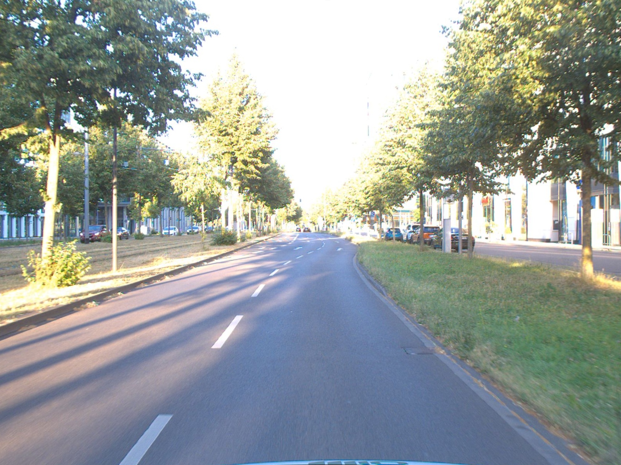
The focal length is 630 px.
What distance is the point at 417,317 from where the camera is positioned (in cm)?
1088

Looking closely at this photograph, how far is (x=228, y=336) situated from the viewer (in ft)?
29.7

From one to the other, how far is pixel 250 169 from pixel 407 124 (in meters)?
14.8

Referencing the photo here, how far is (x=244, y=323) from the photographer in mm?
10338

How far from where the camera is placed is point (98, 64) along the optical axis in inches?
475

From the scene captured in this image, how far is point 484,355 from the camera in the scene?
23.7 ft

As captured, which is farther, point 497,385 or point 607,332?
point 607,332

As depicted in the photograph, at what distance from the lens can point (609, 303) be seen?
10656 mm

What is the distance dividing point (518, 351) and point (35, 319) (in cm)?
710

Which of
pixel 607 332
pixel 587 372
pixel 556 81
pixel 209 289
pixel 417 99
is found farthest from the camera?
pixel 417 99

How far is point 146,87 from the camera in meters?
13.6

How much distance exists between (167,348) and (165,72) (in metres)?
8.84

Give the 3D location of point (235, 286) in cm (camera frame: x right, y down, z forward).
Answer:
(-191, 133, 1605)

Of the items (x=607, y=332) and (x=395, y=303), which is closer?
(x=607, y=332)

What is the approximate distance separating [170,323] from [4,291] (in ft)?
18.1

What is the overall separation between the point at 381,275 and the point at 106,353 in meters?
10.6

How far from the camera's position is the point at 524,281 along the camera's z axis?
14967 mm

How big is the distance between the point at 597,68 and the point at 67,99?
35.5 ft

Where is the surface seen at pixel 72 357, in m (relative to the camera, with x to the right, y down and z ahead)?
(-2.84, 1.43, 7.58)

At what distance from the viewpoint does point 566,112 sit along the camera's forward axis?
13.4 m

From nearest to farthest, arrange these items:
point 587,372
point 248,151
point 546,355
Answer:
point 587,372, point 546,355, point 248,151

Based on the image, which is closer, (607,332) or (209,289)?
(607,332)

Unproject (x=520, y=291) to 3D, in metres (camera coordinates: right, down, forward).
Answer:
(4.59, 1.23, 13.60)
